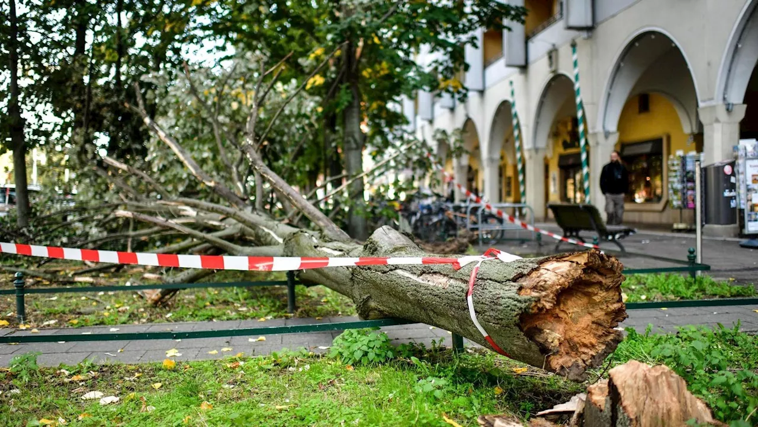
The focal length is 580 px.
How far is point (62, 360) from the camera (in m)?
4.223
